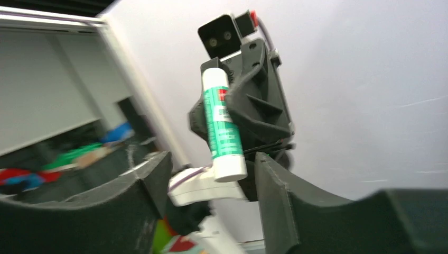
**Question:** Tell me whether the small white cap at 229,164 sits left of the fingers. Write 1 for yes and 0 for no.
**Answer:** 0

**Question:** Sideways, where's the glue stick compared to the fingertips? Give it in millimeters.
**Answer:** Right: 8 mm

